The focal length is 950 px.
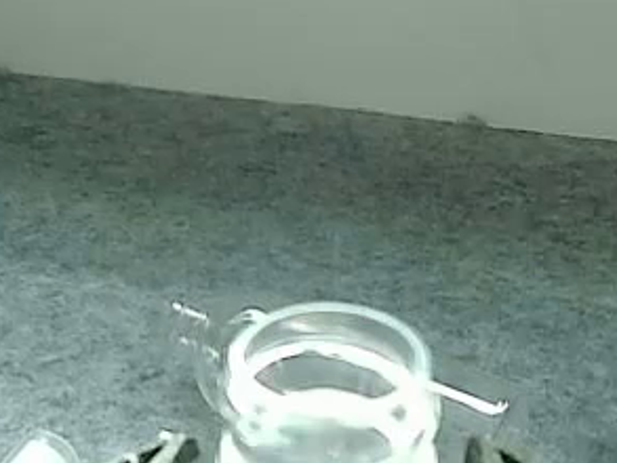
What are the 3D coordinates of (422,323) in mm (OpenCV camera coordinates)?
(41, 33, 336)

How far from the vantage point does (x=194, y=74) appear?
48.6 cm

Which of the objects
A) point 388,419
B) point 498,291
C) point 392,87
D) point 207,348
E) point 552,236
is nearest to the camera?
point 388,419

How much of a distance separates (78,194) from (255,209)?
7.6 centimetres

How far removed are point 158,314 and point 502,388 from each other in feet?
0.401

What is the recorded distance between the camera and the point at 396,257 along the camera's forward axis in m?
0.370

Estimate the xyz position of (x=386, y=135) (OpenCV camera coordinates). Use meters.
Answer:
(0.037, -0.045, 0.453)

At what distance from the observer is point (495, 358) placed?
1.049ft

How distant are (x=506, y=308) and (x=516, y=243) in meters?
0.044

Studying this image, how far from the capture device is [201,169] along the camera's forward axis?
16.79 inches

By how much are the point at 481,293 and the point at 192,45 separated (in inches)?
8.28

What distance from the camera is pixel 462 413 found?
11.60 inches

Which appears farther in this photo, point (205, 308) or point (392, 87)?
point (392, 87)

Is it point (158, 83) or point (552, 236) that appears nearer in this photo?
point (552, 236)

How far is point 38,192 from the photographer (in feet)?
1.333

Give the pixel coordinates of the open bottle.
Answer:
(325, 405)

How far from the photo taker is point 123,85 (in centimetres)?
49.7

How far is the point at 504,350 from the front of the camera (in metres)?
0.324
